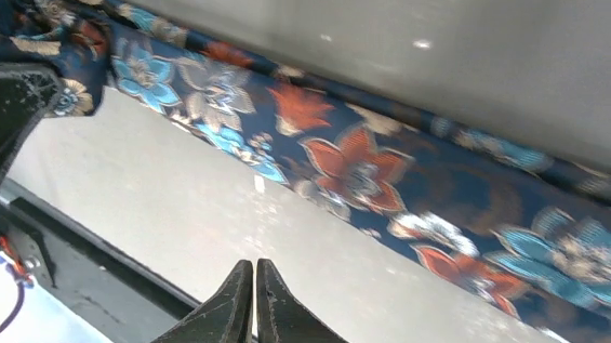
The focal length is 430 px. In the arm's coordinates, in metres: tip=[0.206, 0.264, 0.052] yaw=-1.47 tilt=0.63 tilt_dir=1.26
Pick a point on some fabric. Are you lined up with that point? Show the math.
Fabric: at (506, 220)
Going straight down, the gripper lands at: (312, 209)
Offset right in the image ≈ 0.068 m
Offset up in the image ≈ 0.034 m (measured parallel to the ground, though from here the point appears below the landing spot)
Image right, in the arm's axes = (cos(yaw), sin(yaw)) = (cos(-1.47), sin(-1.47)) = (0.101, -0.995)
Image up, in the arm's axes = (-sin(yaw), cos(yaw)) = (0.995, 0.101)
Move = offset right * image right + offset up * image up = 0.068 * (0.101, -0.995) + 0.034 * (0.995, 0.101) = (0.041, -0.064) m
Goal = tip + move = (0.206, 0.264) + (0.041, -0.064) = (0.247, 0.200) m
Distance to move = sqrt(0.041^2 + (-0.064)^2) = 0.076 m
Lined up (within 0.02 m)? 0.076 >= 0.02, so no
